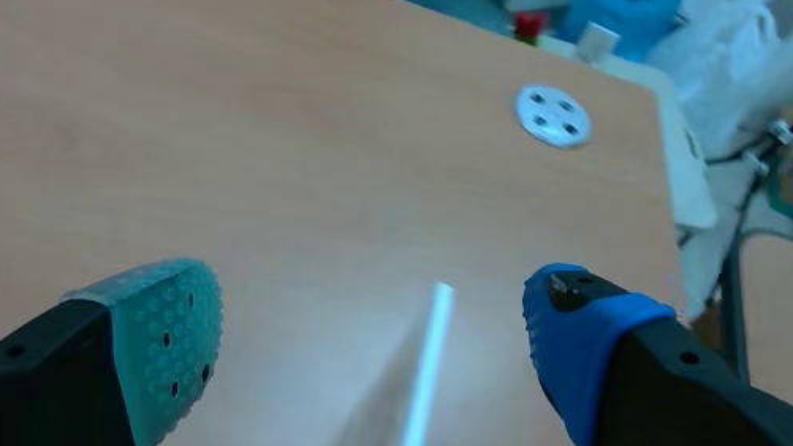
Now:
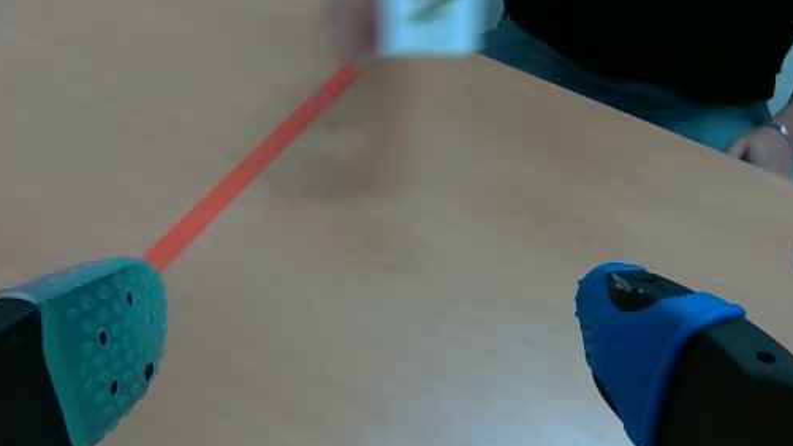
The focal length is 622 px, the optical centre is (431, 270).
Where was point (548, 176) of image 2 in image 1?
[261, 45]
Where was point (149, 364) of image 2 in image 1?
on the gripper
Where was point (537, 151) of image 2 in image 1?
[247, 19]
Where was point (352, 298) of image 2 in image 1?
[36, 195]
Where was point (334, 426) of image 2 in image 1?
hidden
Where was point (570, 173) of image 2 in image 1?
[286, 40]
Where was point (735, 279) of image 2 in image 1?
[456, 132]
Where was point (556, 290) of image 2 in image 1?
[277, 160]
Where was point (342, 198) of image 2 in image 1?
[11, 84]
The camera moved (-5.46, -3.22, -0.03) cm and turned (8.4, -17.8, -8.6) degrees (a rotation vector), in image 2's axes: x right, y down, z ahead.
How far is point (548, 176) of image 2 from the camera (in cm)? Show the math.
Same point in image 1: (261, 45)
Lens distortion: small
Corrected for the turn = (261, 45) rotated by (-8.4, 17.8, 8.6) degrees = (487, 141)
Shift in x = 487 - 548 = -61 px
Pixels from centre = 487 - 431 = 56 px
Depth = (focal length · move right - pixels from centre · move ahead) / shift = (622 · (-5.46) - 56 · (-0.03)) / (-61) = (-3396.12 - (-1.68)) / (-61) = -3394.44 / (-61) = 55.6 cm
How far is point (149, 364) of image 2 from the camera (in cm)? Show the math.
Same point in image 1: it moves with the camera, so can't triangulate
Depth by eye ≈ 12.1 cm
